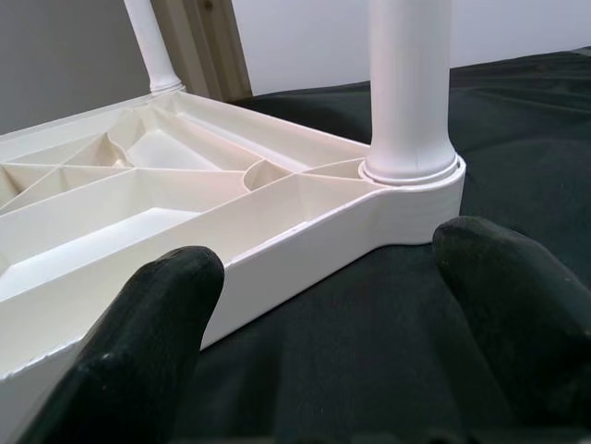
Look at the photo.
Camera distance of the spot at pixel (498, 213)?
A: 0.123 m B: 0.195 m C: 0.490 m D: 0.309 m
B: 0.195 m

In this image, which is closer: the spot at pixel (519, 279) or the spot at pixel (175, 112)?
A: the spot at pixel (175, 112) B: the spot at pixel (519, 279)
B: the spot at pixel (519, 279)

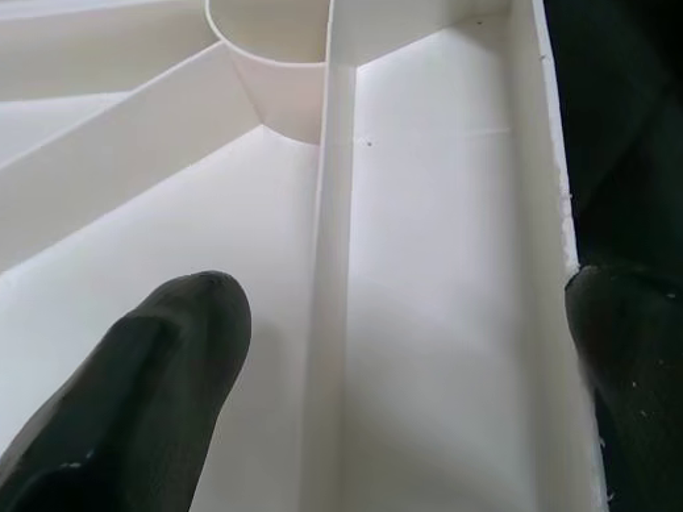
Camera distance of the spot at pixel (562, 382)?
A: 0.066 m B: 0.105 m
B: 0.105 m

